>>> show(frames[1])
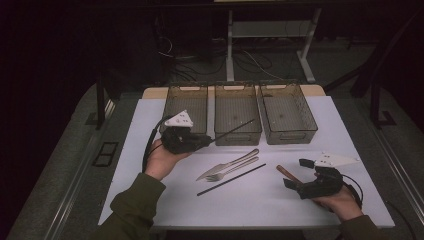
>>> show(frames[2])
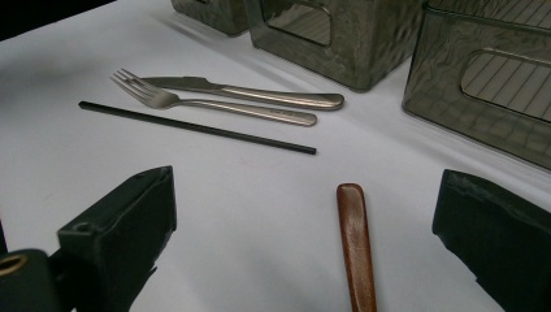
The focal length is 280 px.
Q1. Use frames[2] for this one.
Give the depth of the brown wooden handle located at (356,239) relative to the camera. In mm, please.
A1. Roughly 149 mm from the viewpoint.

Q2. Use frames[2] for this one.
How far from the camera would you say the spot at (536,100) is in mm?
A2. That's 204 mm.

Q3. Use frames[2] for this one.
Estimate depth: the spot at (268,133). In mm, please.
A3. About 219 mm from the camera.

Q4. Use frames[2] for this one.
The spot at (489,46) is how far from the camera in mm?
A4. That's 149 mm.

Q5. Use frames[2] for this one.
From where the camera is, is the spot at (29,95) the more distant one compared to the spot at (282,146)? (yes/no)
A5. Yes.

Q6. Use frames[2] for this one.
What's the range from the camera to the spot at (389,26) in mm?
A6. Roughly 206 mm.

